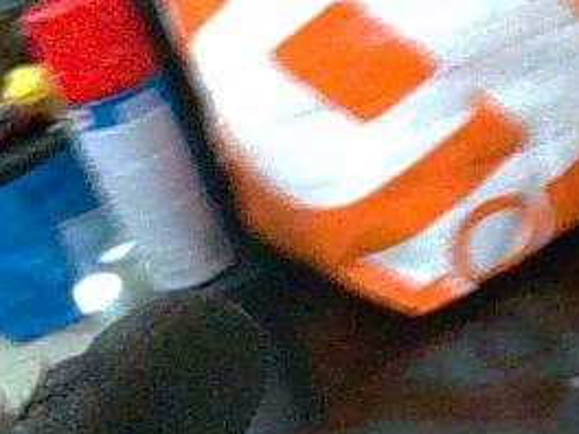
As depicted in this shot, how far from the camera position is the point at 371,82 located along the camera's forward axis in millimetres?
436

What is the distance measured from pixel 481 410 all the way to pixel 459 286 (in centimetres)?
8.4

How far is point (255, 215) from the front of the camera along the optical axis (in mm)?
531

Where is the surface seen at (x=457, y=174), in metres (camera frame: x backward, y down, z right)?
(-0.458, -0.022, 0.086)

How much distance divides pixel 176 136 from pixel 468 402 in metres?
0.239

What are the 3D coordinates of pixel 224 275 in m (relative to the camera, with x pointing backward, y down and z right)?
(-0.594, 0.038, -0.040)

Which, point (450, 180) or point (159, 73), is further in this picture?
point (159, 73)

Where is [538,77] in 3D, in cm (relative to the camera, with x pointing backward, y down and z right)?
(-45.0, -7.2, 12.7)

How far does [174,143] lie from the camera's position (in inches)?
21.79

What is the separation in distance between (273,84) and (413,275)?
125 millimetres

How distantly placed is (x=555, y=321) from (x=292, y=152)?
0.534 feet

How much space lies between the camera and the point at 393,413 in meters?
0.443

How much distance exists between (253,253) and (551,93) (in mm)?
233

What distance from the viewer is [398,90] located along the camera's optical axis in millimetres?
438

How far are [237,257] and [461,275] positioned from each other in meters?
0.173

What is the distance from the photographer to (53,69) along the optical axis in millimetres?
526

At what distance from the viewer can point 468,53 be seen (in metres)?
0.435

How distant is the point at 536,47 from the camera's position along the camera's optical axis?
1.453ft

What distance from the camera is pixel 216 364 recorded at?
93 mm

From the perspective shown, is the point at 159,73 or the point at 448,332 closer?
the point at 448,332
